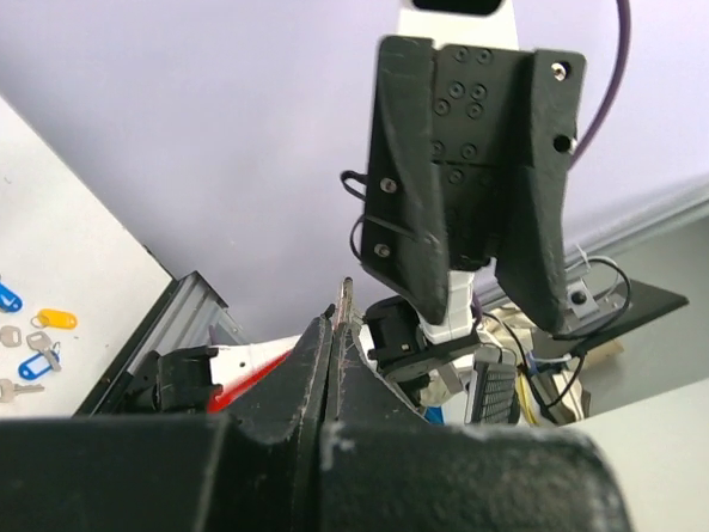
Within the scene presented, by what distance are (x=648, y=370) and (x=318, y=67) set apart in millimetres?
2729

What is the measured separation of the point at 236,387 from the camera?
539 mm

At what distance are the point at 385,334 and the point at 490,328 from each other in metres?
0.34

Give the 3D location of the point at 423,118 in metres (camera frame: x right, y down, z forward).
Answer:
(0.028, -0.059, 0.191)

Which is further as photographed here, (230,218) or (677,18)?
(230,218)

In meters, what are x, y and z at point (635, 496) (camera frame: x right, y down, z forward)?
(1.215, 0.998, 2.000)

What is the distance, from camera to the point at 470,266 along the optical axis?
22.8cm

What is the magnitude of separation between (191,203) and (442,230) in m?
0.69

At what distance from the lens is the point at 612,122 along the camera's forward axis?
26.47 inches

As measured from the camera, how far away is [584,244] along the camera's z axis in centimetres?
75.6

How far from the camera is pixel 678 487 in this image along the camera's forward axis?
1.94m

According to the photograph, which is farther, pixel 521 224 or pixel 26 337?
pixel 26 337

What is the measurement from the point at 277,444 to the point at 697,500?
2473mm

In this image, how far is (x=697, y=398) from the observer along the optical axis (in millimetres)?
2158

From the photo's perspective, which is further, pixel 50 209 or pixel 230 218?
pixel 230 218

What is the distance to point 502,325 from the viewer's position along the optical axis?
2.606 ft

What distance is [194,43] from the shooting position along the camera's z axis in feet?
2.15

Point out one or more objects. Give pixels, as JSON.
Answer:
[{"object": "thin silvery key", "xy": [347, 297]}]
